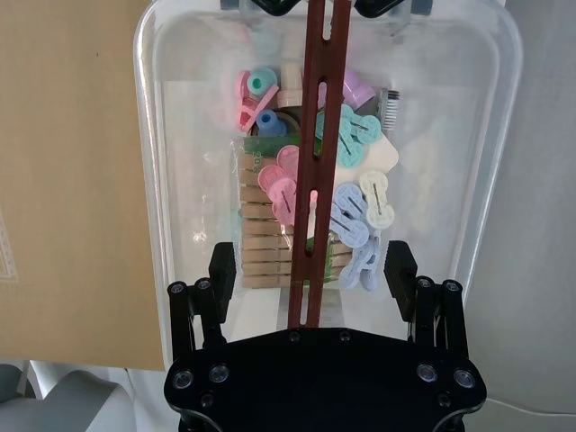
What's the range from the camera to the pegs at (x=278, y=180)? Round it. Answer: The pegs at (x=278, y=180) lies at roughly 12 inches from the camera.
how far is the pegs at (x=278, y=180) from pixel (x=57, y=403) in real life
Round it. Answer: The actual distance between pixel (x=57, y=403) and the pegs at (x=278, y=180) is close to 20 inches.
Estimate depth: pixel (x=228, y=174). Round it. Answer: Pixel (x=228, y=174) has a depth from the camera of 14 inches.
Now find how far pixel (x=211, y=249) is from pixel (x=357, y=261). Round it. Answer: The 3D distance between pixel (x=357, y=261) and pixel (x=211, y=249) comes to 6 inches.
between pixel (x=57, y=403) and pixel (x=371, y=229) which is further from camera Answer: Of pixel (x=57, y=403) and pixel (x=371, y=229), the one sitting further away is pixel (x=57, y=403).
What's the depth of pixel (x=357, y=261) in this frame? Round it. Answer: Seen from the camera, pixel (x=357, y=261) lies at a depth of 14 inches.
